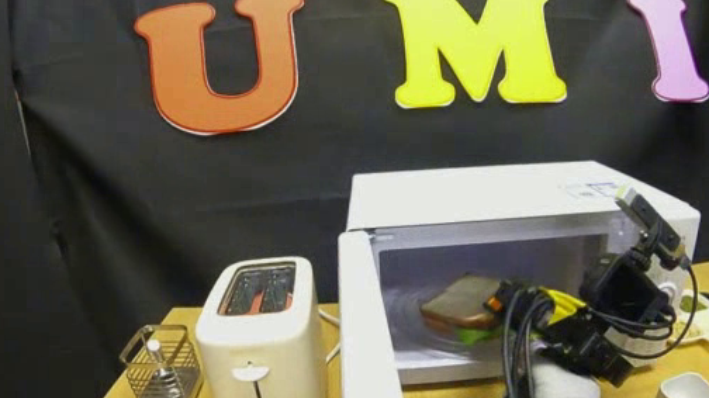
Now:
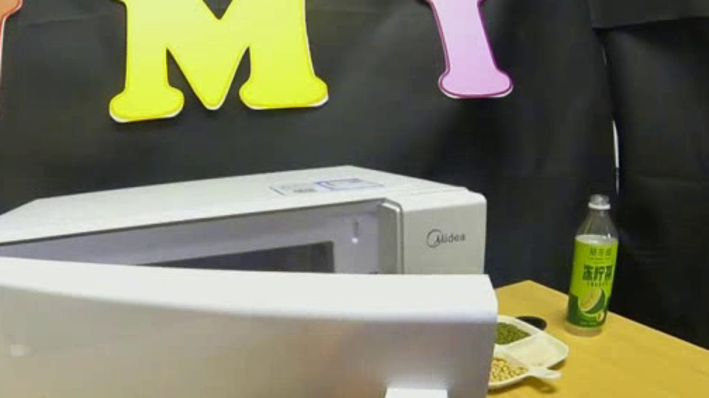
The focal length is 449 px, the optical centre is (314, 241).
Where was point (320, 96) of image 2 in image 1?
[560, 93]
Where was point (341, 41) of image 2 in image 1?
[573, 45]
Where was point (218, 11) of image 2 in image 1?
[475, 16]
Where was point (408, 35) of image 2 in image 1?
[626, 42]
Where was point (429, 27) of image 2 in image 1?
[642, 35]
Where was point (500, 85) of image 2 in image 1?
[700, 91]
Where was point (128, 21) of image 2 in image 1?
[402, 22]
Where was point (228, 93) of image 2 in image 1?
[490, 88]
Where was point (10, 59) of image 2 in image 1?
[301, 50]
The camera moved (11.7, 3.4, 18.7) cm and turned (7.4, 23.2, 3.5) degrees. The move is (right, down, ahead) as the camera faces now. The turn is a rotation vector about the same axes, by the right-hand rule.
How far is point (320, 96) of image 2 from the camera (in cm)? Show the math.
Same point in image 1: (560, 93)
Lens distortion: too large to triangulate
Depth ≈ 70.2 cm
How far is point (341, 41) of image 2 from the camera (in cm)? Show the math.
Same point in image 1: (573, 45)
Lens distortion: too large to triangulate
Depth ≈ 69.5 cm
